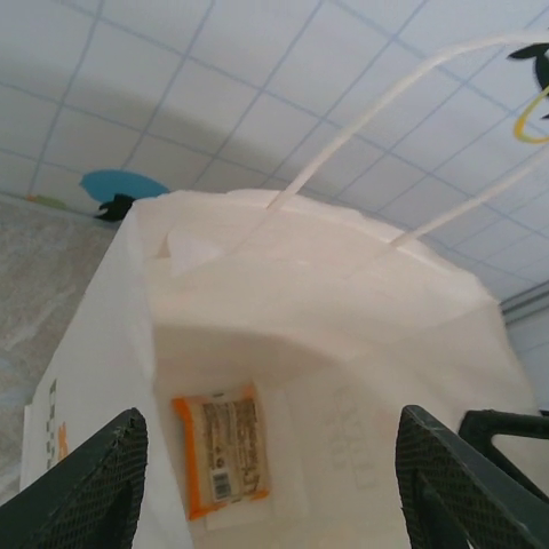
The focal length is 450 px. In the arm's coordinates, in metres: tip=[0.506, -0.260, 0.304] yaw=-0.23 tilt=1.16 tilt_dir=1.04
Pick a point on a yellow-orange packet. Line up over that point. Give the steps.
Yellow-orange packet: at (223, 422)
Where the gripper would land: (28, 529)
Gap right in the image ≈ 0.127 m
Gap up in the image ≈ 0.084 m
Image right, in the arm's axes = (cos(yaw), sin(yaw)) = (cos(-0.23), sin(-0.23)) = (0.974, -0.228)
Image up, in the arm's axes = (-sin(yaw), cos(yaw)) = (0.228, 0.974)
Move = gap right × image right + gap up × image up = 0.127 × (0.974, -0.228) + 0.084 × (0.228, 0.974) = (0.143, 0.053) m
New position = tip + move = (0.506, -0.260) + (0.143, 0.053) = (0.649, -0.207) m
Distance to move = √(0.143² + 0.053²) = 0.153 m
Lined up already (within 0.02 m)? 0.153 ≥ 0.02, so no
